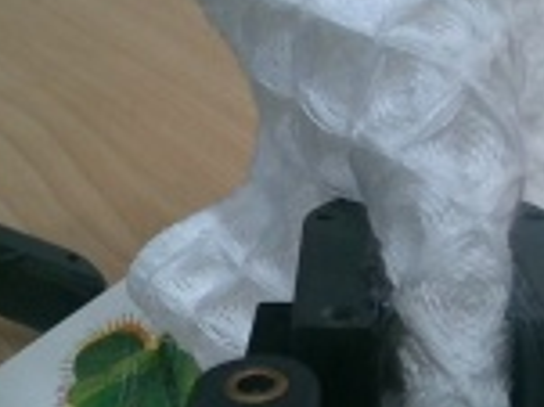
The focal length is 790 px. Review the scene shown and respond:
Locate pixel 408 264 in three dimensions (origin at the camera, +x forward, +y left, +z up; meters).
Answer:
(0.085, -0.015, -0.007)

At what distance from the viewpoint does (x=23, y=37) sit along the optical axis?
361 millimetres

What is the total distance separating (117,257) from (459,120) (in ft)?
0.58

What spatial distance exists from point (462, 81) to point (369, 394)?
0.125 feet

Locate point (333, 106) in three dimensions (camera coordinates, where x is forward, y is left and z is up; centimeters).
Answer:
(9.4, -0.8, 1.2)

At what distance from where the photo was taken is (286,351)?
7.8 cm

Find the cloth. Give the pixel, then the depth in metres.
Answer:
(390, 16), 0.090 metres

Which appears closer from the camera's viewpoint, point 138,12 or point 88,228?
point 88,228

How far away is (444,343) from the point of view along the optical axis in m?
0.08

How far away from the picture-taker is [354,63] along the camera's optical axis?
3.60 inches

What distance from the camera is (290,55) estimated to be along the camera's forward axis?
9.6 cm

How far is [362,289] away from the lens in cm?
7.8

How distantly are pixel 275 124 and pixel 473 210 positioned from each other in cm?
2.9

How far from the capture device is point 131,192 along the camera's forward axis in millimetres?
269

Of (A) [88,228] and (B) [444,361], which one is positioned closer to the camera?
(B) [444,361]

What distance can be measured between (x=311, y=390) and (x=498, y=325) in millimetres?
26

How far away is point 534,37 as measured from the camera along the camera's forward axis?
5.15 inches
